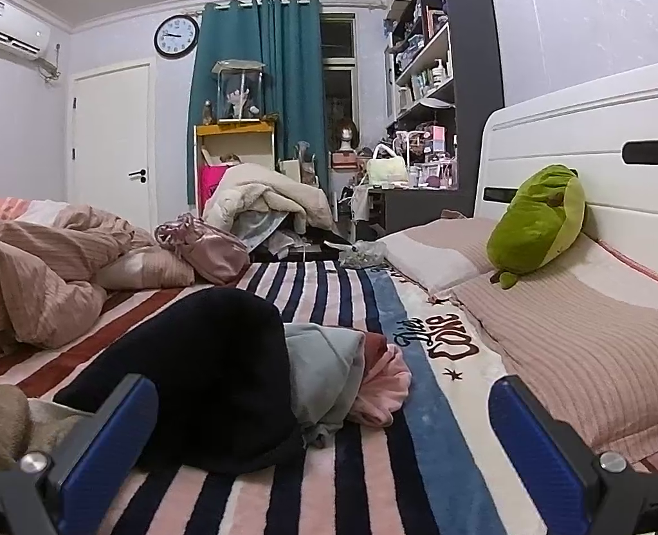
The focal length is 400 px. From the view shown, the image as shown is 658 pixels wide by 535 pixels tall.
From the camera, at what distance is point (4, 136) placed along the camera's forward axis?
2158 mm

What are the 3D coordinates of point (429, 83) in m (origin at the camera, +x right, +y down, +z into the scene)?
(0.606, -1.103, 2.137)

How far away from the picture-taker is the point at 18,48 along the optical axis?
199.5cm

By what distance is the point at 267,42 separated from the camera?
111.48 inches

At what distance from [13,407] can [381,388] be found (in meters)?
0.471

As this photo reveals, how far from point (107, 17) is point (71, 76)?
25.91 inches

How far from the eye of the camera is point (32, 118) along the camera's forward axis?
247.5 centimetres

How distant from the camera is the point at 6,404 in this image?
304 millimetres

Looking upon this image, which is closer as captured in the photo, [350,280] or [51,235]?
[51,235]

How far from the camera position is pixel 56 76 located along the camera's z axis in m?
2.683

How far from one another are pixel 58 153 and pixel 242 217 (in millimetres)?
2416

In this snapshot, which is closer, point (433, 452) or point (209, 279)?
point (433, 452)

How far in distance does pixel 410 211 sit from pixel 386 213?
10.5 cm

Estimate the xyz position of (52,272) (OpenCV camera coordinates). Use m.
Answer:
(-0.602, 0.012, 0.708)

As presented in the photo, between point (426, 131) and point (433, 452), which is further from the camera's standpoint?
point (426, 131)

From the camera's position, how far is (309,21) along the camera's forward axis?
2.827 m

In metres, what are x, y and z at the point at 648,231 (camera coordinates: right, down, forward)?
(0.713, -0.077, 0.664)

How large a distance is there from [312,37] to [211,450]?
323.1cm

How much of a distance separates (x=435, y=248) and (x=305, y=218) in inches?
40.60

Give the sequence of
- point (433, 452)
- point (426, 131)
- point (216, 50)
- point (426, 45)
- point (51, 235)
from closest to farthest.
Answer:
point (433, 452)
point (51, 235)
point (426, 45)
point (426, 131)
point (216, 50)

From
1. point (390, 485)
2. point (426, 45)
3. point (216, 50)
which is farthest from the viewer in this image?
point (216, 50)

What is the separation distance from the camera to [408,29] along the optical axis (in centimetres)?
222.4

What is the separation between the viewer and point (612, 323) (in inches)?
19.98
